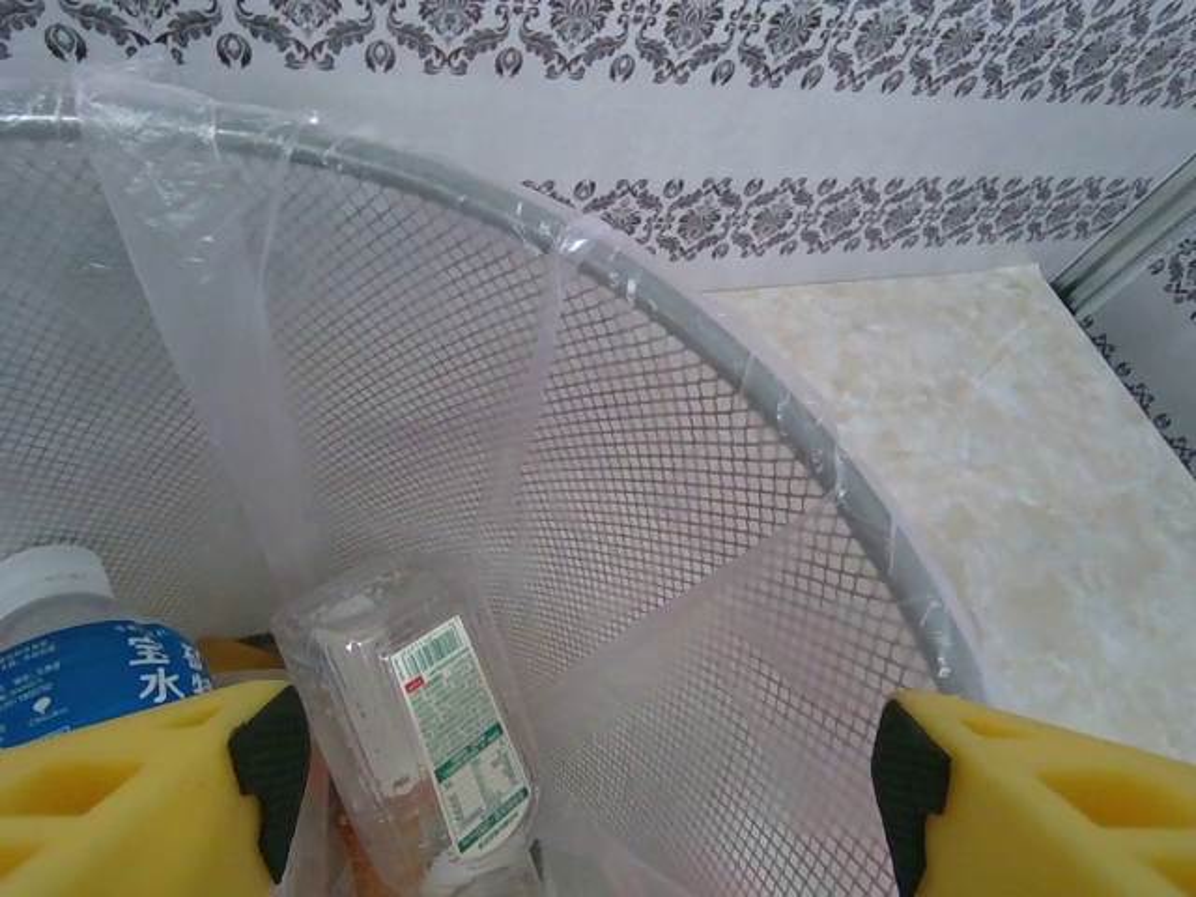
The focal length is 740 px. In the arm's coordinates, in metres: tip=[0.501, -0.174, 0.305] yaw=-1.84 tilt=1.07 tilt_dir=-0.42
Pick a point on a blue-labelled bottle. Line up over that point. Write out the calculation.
Blue-labelled bottle: pixel (85, 662)
Where the gripper would land: (443, 849)
Offset right in the image ≈ -0.098 m
Offset up in the image ≈ 0.032 m
Image right, in the arm's axes = (cos(yaw), sin(yaw)) = (cos(-1.84), sin(-1.84)) = (-0.266, -0.964)
Image up, in the arm's axes = (-sin(yaw), cos(yaw)) = (0.964, -0.266)
Move = offset right * image right + offset up * image up = -0.098 * (-0.266, -0.964) + 0.032 * (0.964, -0.266) = (0.057, 0.086) m
Target = tip + move = (0.501, -0.174) + (0.057, 0.086) = (0.558, -0.088) m
Distance to move = sqrt(0.057^2 + 0.086^2) = 0.103 m
Lined up before moving (within 0.02 m)? 0.103 >= 0.02, so no
